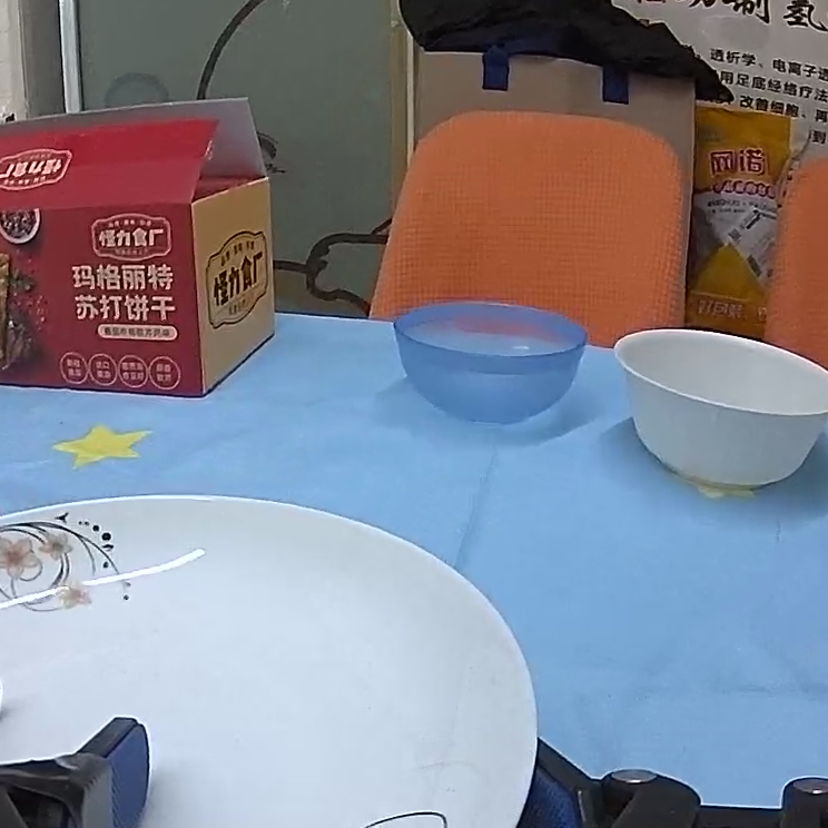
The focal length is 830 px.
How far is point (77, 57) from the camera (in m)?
1.475
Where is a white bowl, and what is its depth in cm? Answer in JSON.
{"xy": [732, 411], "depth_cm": 30.4}
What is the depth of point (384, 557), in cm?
17.5
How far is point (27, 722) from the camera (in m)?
0.168
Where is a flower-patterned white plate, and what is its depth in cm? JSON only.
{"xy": [331, 698], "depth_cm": 16.2}
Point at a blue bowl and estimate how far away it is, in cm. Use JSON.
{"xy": [479, 361], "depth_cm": 36.7}
